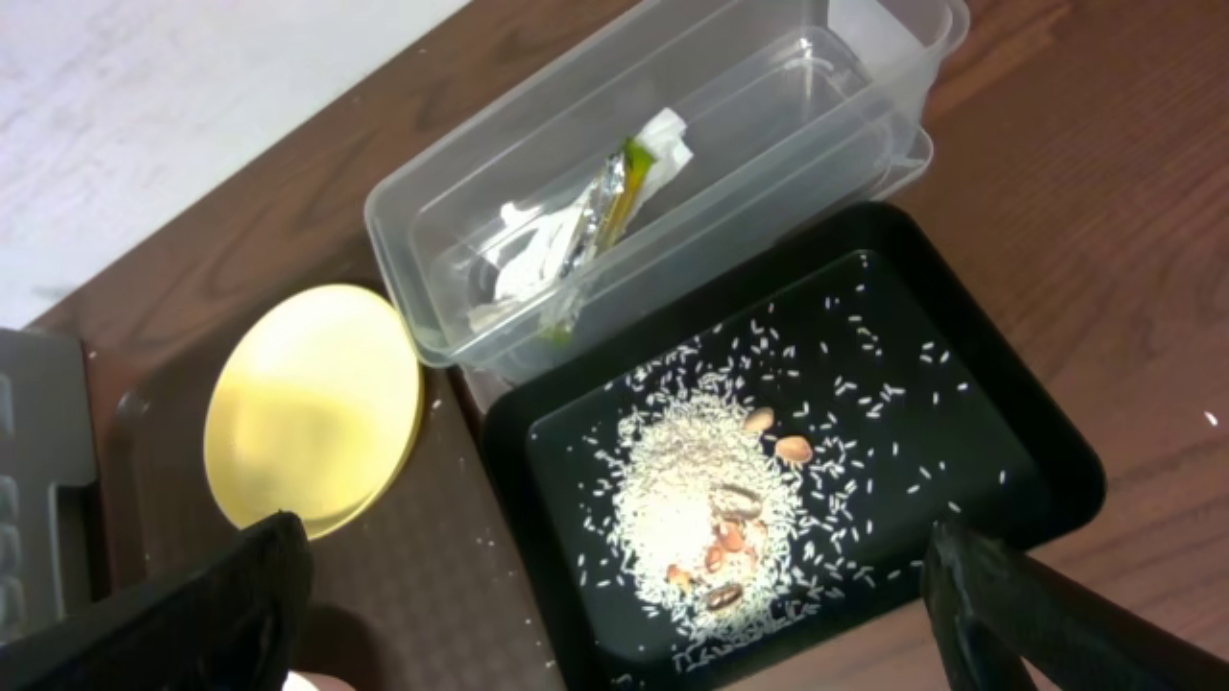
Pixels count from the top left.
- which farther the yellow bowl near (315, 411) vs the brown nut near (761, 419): The yellow bowl
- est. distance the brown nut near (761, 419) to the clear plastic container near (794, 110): 20.8 cm
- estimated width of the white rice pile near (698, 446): 10.2 cm
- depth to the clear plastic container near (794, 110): 41.0 cm
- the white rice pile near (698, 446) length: 14.4 cm
